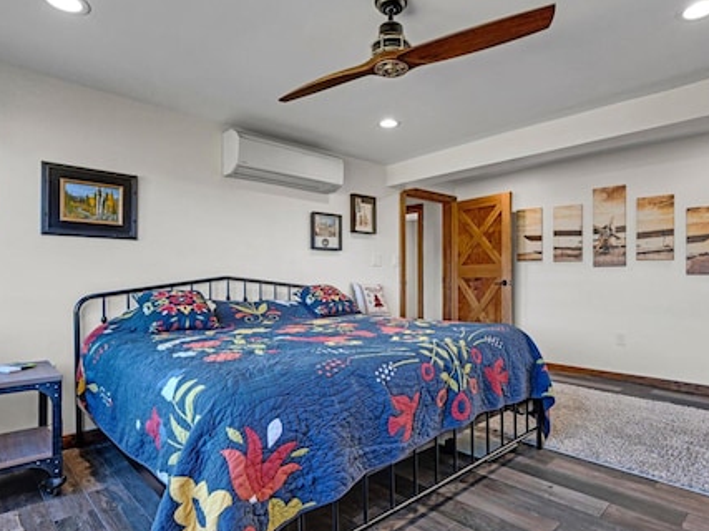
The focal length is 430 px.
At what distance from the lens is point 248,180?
158 inches

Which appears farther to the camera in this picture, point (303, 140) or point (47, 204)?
point (303, 140)

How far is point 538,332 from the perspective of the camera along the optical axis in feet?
16.3

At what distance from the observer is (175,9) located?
226 centimetres

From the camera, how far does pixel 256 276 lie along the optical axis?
13.2ft

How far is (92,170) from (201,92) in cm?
95

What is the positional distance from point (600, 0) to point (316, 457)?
2447 millimetres

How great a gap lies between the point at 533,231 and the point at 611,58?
265 centimetres

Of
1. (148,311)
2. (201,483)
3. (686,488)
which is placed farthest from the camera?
(148,311)

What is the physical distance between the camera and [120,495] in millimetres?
2271

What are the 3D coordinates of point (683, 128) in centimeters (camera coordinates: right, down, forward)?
(252, -104, 314)

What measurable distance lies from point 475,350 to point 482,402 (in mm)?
278

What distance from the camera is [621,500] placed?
2.01 m

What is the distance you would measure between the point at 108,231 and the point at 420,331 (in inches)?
92.3

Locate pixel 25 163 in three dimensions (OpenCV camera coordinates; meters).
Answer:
(-2.10, -0.65, 2.93)

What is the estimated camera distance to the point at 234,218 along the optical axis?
3.91 meters

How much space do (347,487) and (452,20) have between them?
2280 mm

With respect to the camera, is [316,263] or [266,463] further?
[316,263]

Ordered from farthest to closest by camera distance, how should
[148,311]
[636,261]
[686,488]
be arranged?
[636,261] > [148,311] > [686,488]

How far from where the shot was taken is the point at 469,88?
10.1ft

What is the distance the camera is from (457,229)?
18.8 ft

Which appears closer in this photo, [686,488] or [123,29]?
[686,488]

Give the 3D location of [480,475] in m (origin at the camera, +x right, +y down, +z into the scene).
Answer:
(0.71, 1.18, 2.34)
